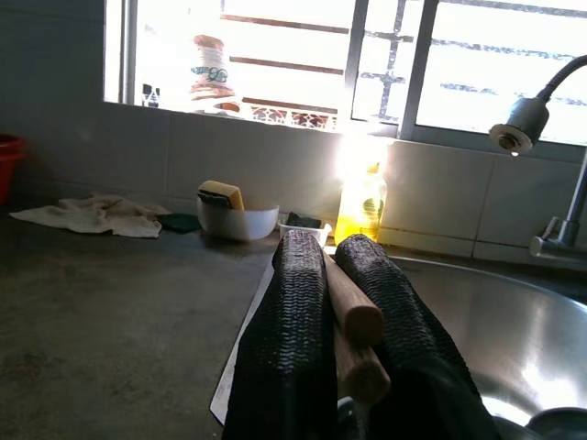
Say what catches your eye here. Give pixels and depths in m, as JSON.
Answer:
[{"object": "chopsticks", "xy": [355, 317], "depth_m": 0.062}]

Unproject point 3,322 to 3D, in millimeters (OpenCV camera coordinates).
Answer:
(-238, 87, 303)

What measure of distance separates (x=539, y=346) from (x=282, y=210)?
46.4cm

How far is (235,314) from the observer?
36.3 cm

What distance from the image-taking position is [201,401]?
0.784 ft

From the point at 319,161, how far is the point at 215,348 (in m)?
0.446

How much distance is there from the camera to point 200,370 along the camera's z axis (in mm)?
270

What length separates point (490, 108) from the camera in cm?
72.4

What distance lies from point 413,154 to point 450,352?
64.4cm

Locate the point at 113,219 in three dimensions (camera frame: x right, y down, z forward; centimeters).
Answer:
(-29.8, 0.7, 61.0)

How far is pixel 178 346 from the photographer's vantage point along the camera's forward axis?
0.979 ft

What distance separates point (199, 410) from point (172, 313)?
135 millimetres

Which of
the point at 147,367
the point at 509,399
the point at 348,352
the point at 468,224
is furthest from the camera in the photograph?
the point at 468,224

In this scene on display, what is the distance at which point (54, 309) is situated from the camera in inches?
13.04

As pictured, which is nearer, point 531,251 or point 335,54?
point 531,251

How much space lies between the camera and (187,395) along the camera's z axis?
0.794 ft

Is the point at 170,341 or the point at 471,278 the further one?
the point at 471,278

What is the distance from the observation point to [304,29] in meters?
0.738
